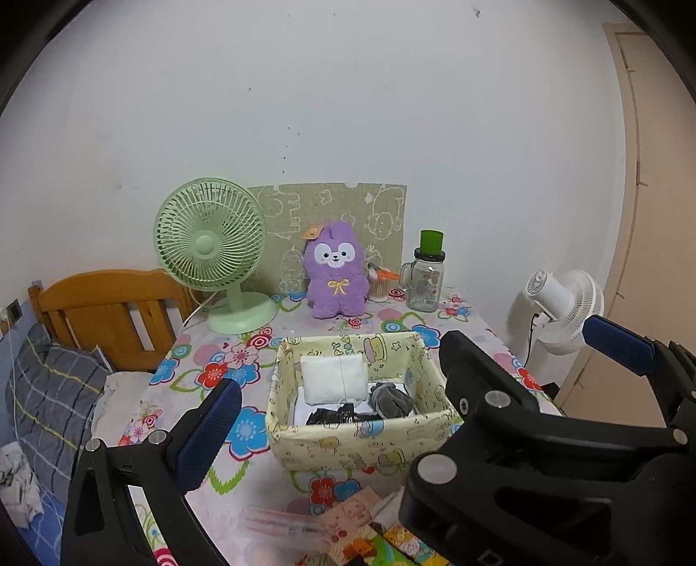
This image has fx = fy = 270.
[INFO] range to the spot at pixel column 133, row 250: 57.8 cm
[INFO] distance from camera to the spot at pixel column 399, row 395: 33.3 cm
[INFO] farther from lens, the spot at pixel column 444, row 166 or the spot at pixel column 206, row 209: the spot at pixel column 444, row 166
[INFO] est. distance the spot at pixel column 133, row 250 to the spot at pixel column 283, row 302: 49.2 cm
